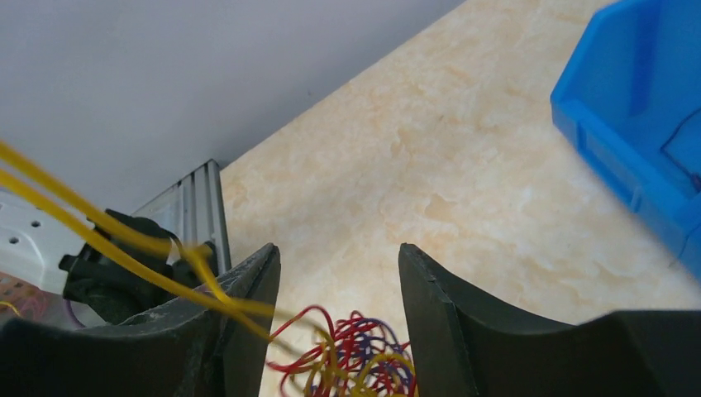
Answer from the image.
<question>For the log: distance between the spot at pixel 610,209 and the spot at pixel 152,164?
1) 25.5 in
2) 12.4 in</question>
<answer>1</answer>
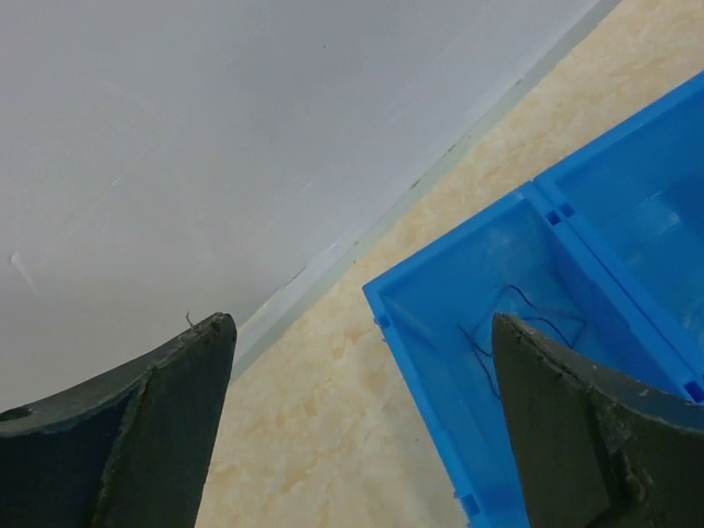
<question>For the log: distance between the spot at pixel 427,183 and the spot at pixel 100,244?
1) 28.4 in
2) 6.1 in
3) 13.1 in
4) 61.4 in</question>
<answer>3</answer>
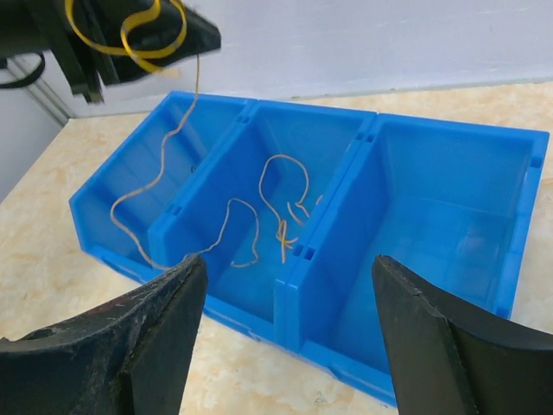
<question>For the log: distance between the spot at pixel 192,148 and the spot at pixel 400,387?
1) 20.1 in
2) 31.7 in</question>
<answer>1</answer>
